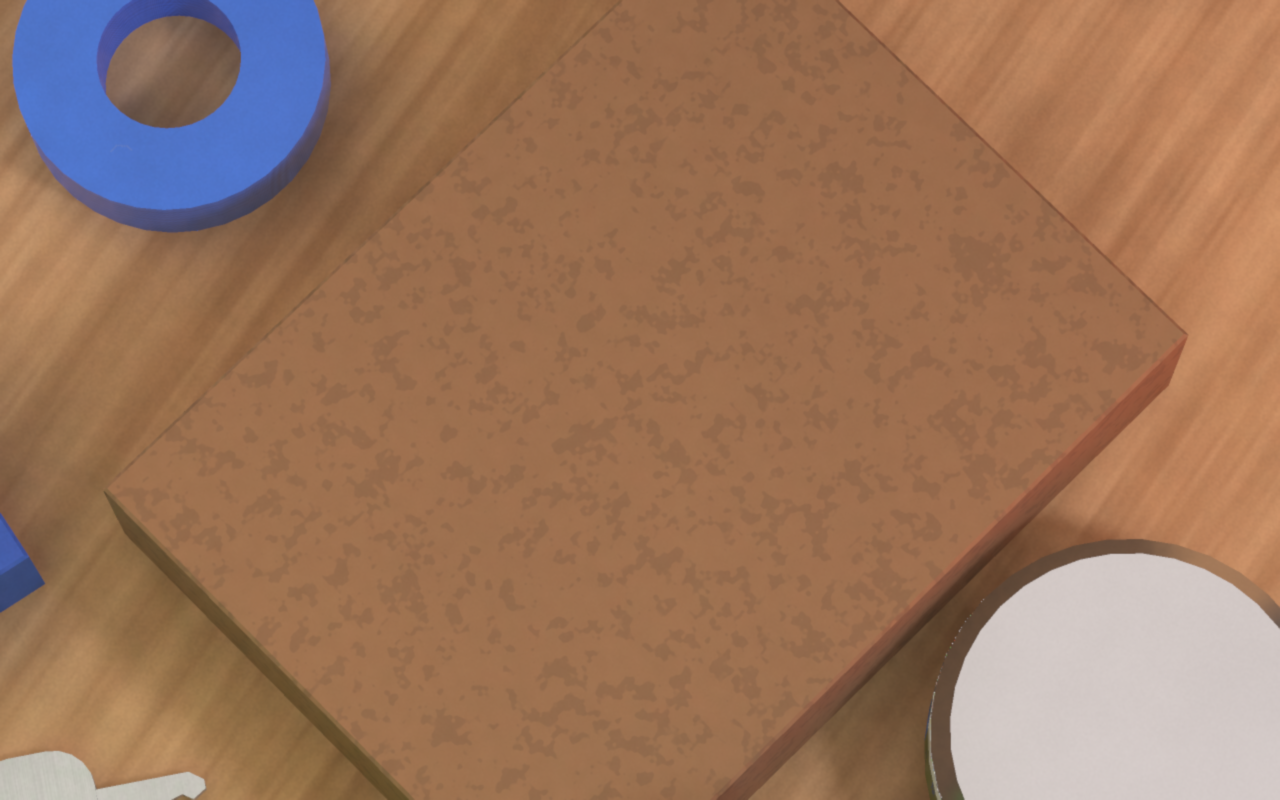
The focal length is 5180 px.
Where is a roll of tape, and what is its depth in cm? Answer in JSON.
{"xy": [184, 159], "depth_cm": 113.9}
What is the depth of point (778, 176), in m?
1.108
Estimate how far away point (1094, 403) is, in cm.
109.6
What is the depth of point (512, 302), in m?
1.102
